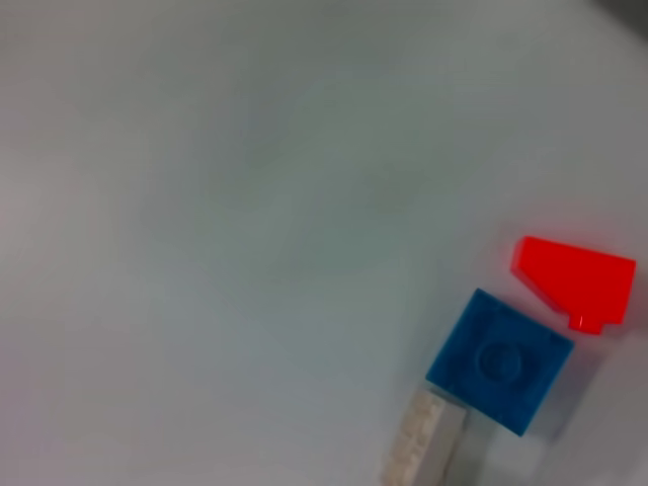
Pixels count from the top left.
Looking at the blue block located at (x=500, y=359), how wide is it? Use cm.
approximately 3.2 cm
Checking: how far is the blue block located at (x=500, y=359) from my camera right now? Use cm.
approximately 18.6 cm
